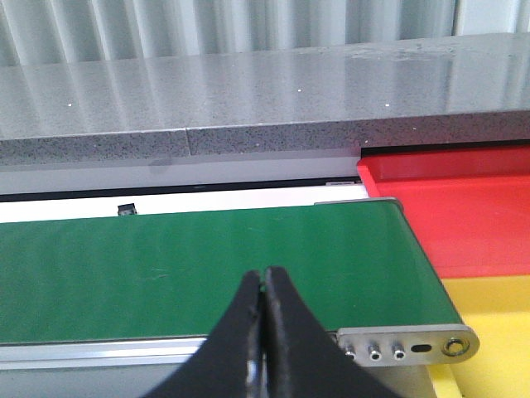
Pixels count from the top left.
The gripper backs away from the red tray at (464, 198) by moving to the left.
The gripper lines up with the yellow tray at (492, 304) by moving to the right.
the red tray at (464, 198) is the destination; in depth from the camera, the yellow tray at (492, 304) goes farther
